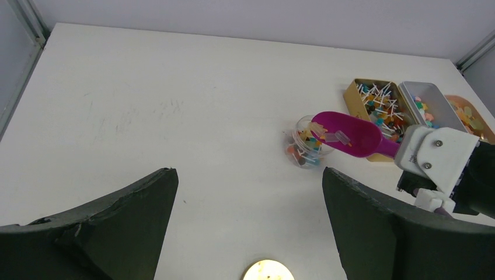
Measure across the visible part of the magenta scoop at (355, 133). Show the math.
Real size ~ 5.6 cm
Opposite edges: (349, 154), (360, 119)
Size in pixels = sqrt((360 - 349)**2 + (154 - 119)**2) = 37 px
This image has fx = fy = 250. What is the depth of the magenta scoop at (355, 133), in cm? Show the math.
Distance from the camera = focal length * real size / size in pixels = 250 * 5.6 / 37 = 37.8 cm
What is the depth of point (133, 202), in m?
0.10
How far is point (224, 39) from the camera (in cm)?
64.6
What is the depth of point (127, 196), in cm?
9.6
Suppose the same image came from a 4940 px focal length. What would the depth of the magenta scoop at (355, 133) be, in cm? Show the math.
Distance from the camera = focal length * real size / size in pixels = 4940 * 5.6 / 37 = 747.7 cm
